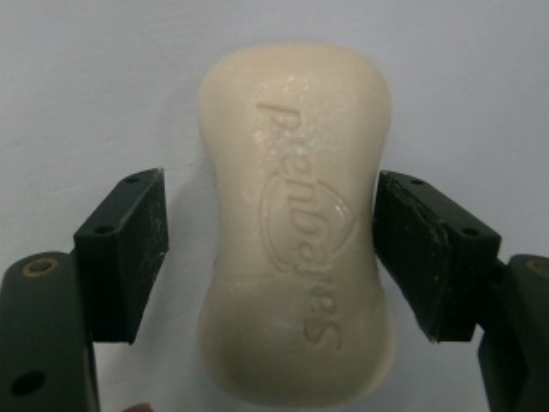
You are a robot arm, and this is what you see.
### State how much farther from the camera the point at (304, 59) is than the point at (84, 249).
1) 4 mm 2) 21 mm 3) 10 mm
2

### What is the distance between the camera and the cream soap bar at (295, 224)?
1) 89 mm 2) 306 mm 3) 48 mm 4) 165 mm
1

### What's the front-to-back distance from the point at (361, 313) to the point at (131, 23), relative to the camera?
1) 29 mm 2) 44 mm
1

